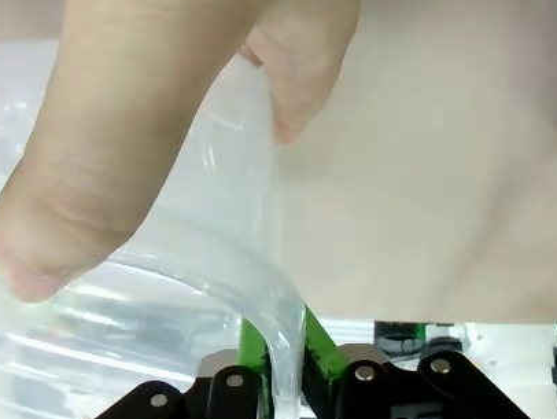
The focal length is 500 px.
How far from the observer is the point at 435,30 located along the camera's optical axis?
0.851 feet

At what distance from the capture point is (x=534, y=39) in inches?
9.90

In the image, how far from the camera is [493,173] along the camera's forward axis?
0.340 m

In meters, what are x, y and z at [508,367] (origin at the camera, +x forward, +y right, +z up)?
(0.590, 0.306, -0.210)

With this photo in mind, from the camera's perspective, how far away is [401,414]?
107mm

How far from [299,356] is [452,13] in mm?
213

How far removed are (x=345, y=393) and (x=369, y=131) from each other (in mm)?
245

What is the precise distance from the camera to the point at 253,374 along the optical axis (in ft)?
0.366

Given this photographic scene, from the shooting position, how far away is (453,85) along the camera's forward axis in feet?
0.941

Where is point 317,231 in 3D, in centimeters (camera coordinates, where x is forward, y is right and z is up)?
(41.8, 3.3, -1.9)

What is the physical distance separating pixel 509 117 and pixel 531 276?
20.8cm

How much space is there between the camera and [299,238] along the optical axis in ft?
1.404

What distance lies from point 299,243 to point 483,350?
37.0cm

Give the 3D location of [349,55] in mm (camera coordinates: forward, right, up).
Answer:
(281, 42, 90)

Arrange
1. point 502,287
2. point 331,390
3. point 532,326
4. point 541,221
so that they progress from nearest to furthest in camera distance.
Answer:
point 331,390 → point 541,221 → point 502,287 → point 532,326

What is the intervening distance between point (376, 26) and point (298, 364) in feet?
0.676

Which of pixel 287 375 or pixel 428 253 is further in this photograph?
pixel 428 253

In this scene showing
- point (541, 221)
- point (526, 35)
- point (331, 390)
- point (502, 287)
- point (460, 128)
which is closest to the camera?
point (331, 390)

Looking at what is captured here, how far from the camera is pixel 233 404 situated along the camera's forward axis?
0.101 meters

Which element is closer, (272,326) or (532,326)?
(272,326)

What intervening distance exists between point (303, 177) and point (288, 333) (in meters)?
0.254

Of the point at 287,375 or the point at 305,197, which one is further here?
the point at 305,197

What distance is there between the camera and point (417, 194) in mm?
367
